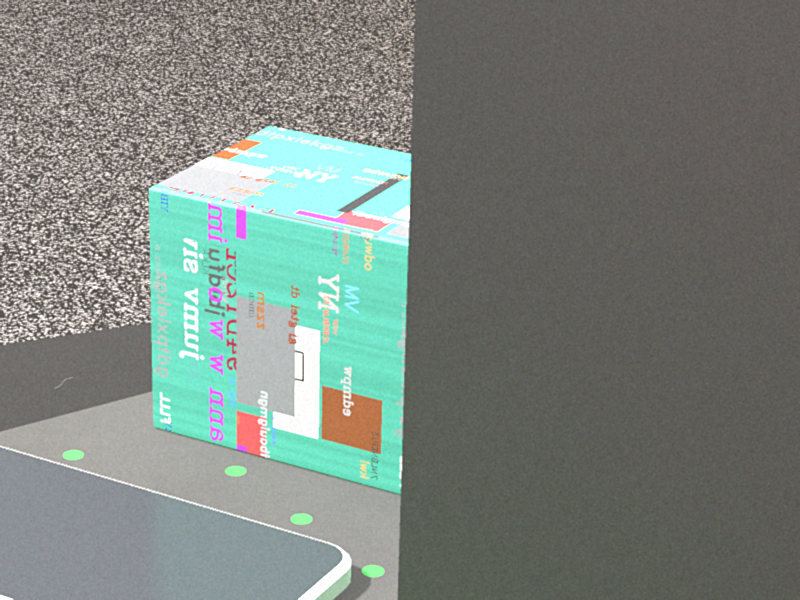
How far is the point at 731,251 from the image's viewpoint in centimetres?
31.3

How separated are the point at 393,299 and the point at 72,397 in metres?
0.129

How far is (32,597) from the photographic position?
548mm

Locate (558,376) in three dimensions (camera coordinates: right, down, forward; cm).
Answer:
(2.6, 1.2, 35.6)

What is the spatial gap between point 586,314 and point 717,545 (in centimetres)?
4.3

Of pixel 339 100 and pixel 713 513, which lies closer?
pixel 713 513

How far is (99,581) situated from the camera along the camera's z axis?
1.825 feet

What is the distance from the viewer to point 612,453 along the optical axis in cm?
34.7

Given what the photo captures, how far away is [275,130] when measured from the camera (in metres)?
0.676

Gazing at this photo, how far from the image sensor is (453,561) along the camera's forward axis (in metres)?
0.397

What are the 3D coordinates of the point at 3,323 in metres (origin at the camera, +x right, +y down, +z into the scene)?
(-0.463, 0.027, 2.550)

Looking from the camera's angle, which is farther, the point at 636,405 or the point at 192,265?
the point at 192,265

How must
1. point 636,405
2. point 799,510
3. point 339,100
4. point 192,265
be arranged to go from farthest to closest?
point 339,100, point 192,265, point 636,405, point 799,510

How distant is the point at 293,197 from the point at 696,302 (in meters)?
0.310

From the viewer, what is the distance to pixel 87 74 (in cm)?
346.1

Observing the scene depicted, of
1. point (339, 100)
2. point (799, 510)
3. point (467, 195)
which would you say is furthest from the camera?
point (339, 100)

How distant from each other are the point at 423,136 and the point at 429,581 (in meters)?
0.085

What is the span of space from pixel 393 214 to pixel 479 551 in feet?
0.765

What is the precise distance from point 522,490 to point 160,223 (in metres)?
0.277

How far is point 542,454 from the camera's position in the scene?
0.365m

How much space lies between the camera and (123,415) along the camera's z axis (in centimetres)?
66.4

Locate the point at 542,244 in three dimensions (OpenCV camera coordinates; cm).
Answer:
(2.3, -0.9, 35.3)
